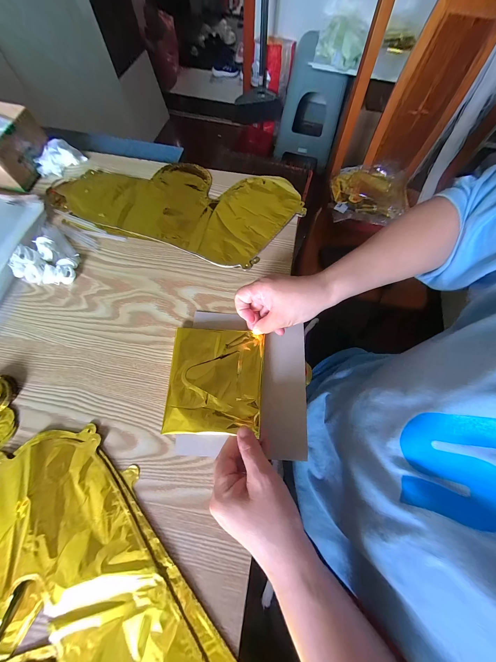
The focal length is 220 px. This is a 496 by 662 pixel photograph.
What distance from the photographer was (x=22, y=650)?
21.7 cm

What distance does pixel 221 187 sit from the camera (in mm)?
435

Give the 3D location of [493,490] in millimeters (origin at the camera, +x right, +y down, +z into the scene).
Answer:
(162, 105, 146)

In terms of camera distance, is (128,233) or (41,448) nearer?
(41,448)

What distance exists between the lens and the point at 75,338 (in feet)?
1.073

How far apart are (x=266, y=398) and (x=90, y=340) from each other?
0.268m

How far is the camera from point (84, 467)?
26.4 cm

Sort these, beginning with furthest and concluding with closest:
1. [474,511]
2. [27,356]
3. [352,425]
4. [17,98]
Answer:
[17,98] > [27,356] > [352,425] > [474,511]

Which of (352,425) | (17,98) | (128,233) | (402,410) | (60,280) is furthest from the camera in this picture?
(17,98)

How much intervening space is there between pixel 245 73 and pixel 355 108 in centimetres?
116.1

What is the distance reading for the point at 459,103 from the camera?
0.666 m

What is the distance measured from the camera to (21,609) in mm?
227

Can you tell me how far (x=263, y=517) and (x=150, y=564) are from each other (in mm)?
156

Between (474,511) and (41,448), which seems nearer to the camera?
(474,511)

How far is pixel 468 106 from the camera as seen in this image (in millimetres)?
666

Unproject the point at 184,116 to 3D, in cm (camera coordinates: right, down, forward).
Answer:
(-50.5, -170.6, 176.9)

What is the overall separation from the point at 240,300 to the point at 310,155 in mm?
1802

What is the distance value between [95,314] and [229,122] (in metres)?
2.088

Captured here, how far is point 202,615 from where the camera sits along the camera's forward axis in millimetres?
224

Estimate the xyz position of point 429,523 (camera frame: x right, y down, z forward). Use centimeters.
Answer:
(12.4, 13.1, 15.2)

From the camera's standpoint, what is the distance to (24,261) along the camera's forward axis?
1.148 feet

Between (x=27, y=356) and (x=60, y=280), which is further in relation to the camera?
(x=60, y=280)

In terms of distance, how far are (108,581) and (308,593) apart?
210 mm
